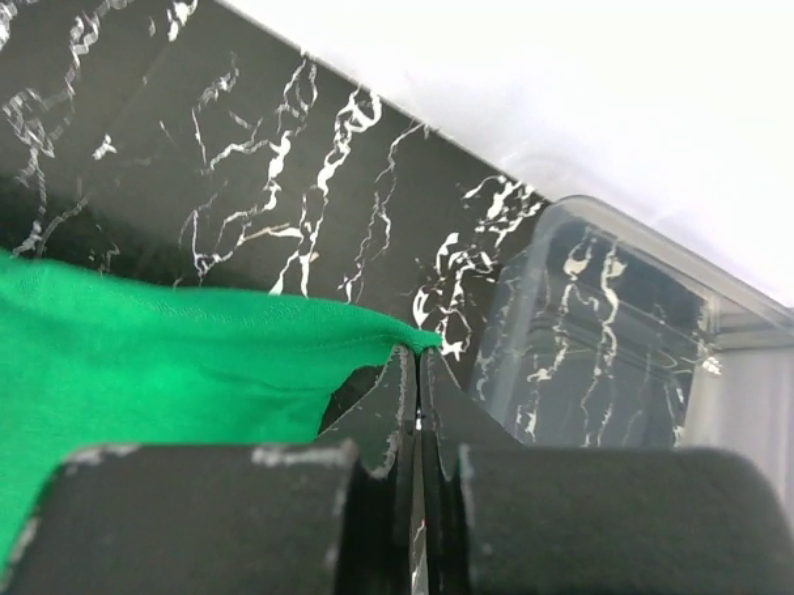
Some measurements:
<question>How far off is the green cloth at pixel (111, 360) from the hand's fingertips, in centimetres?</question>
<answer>~22 centimetres</answer>
